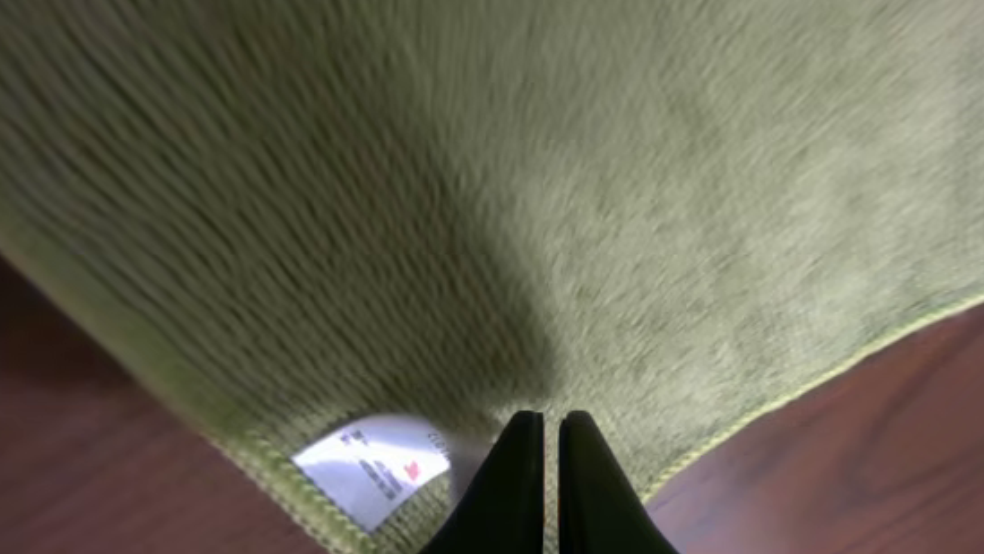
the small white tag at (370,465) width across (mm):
22
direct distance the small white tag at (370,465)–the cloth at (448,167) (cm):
5.7
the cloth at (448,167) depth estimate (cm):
8.4
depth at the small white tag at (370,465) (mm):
103
